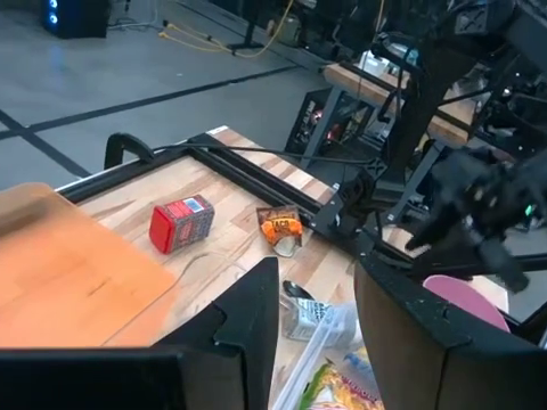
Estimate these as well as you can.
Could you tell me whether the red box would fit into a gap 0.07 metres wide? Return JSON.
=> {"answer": false}
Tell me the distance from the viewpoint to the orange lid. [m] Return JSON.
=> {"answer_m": 0.452}
